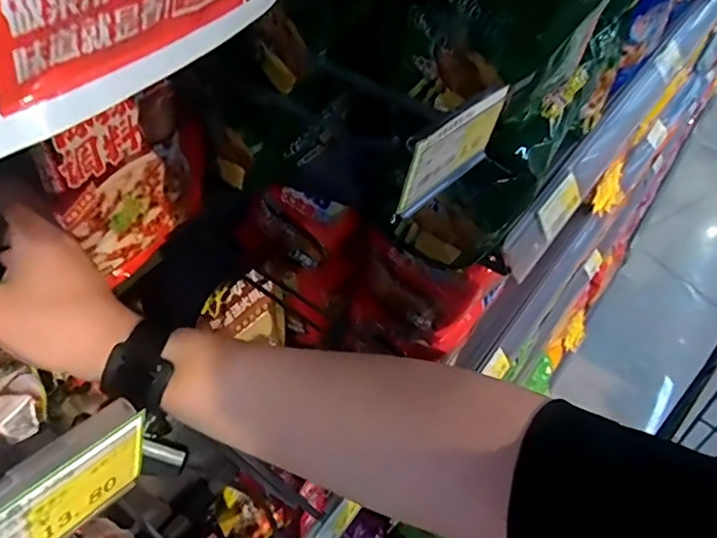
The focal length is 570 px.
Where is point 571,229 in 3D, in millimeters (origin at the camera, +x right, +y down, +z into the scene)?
(388, -71, 1061)

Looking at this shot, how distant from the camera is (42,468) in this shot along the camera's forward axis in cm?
14.8

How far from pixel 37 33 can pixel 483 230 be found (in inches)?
15.16

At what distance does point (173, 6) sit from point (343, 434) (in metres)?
0.217

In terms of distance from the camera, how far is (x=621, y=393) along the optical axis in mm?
1879

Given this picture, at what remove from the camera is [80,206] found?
0.478 metres

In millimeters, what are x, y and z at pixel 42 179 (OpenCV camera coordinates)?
(-248, -70, 441)

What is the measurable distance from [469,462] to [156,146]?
398 mm

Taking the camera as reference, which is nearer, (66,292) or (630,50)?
(66,292)

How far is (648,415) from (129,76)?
206.5 centimetres

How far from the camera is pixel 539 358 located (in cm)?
118.9

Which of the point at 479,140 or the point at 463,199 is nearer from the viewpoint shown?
the point at 479,140

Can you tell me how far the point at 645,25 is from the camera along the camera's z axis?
0.656m

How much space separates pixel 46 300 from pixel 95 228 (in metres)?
0.192

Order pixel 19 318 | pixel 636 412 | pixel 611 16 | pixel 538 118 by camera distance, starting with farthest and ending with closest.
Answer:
1. pixel 636 412
2. pixel 611 16
3. pixel 538 118
4. pixel 19 318

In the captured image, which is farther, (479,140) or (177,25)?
(479,140)

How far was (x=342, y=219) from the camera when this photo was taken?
652mm

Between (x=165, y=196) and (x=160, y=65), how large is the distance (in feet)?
1.296

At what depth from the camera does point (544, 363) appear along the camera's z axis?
4.068ft

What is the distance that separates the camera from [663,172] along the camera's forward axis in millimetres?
2256

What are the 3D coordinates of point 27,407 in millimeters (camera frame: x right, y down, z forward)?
(-256, 107, 433)

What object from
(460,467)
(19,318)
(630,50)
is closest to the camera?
(460,467)

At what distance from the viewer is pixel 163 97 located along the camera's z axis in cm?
50.6
